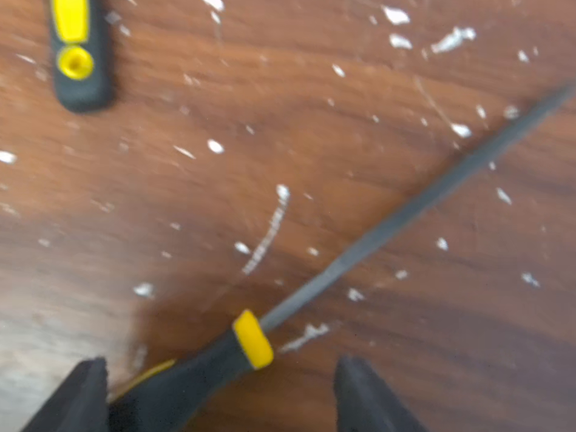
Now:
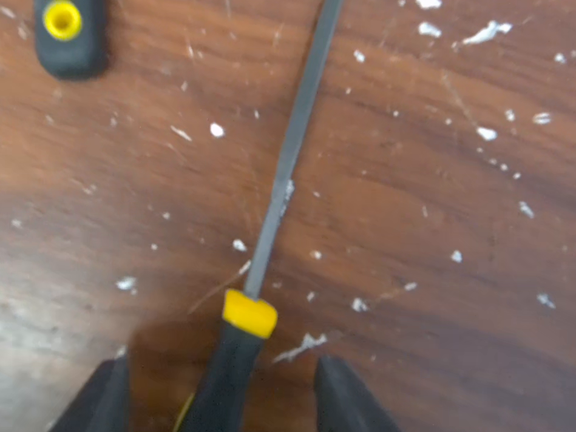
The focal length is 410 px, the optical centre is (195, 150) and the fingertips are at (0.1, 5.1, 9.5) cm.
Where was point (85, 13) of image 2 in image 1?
[95, 55]
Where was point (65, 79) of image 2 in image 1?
[80, 113]
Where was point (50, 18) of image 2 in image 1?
[65, 61]
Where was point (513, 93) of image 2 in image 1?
[482, 92]
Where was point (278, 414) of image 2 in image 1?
[288, 399]
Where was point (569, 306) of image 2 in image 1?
[553, 283]
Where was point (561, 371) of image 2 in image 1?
[551, 345]
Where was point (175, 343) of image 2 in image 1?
[188, 340]
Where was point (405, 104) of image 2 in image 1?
[383, 109]
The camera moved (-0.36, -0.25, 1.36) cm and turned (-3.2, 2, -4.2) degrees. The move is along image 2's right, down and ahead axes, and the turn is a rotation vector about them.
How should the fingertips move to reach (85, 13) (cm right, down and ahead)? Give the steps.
Same point in image 1: (95, 55)
Lens distortion: small
Corrected for the turn = (95, 55) rotated by (3.2, -2, 4.2) degrees = (86, 22)
Shift in y = 22 - 13 = 9 px, too small to triangulate
Depth ≈ 10.1 cm
Right of the camera ≈ -2.7 cm
Down from the camera ≈ -3.2 cm
Offset = (right, down, depth) - fingertips = (-2.7, -3.2, 10.1) - (0.1, 5.1, 9.5) = (-2.8, -8.3, 0.6) cm
Between the fingers? no
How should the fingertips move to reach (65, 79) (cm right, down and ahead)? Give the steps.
Same point in image 1: (80, 113)
Lens distortion: small
Corrected for the turn = (80, 113) rotated by (3.2, -2, 4.2) degrees = (67, 80)
Shift in x = 67 - 65 = 2 px, too small to triangulate
Depth ≈ 10.5 cm
Right of the camera = (x - centre x) · depth / focal length = (65 - 195) · 10.5 / 410 = -3.3 cm
Down from the camera = (y - centre y) · depth / focal length = (79 - 150) · 10.5 / 410 = -1.8 cm
Offset = (right, down, depth) - fingertips = (-3.3, -1.8, 10.5) - (0.1, 5.1, 9.5) = (-3.4, -6.9, 1.0) cm
Between the fingers? no
